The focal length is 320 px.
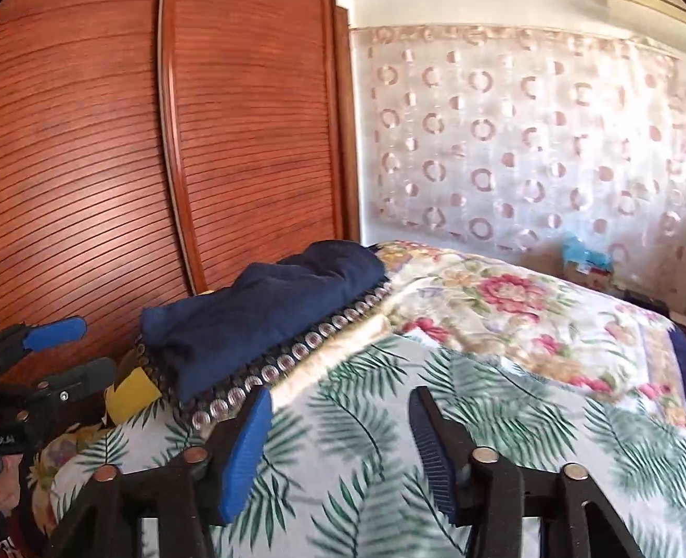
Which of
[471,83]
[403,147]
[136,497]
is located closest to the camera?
[136,497]

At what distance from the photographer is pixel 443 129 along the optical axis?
1768 millimetres

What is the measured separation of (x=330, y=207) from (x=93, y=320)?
0.918m

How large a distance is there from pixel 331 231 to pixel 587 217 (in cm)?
141.6

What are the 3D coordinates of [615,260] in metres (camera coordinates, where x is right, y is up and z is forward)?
(1.534, 0.166, 1.394)

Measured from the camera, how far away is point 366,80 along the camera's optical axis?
188.5cm

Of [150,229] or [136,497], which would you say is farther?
[150,229]

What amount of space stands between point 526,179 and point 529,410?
5.422ft

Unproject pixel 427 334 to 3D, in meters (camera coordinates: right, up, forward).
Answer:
(0.234, -0.150, 0.885)

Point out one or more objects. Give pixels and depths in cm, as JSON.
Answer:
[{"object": "floral quilt", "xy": [525, 311], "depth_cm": 97.0}]

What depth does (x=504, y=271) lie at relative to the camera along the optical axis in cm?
124.0

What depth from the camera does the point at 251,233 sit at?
3.167 feet

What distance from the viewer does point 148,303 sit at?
73.7 centimetres

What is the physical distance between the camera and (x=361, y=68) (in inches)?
73.28

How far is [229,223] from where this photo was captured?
88.6 centimetres

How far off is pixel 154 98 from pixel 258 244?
1.785 feet

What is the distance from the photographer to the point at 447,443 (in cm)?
7.7

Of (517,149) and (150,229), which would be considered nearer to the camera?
(150,229)
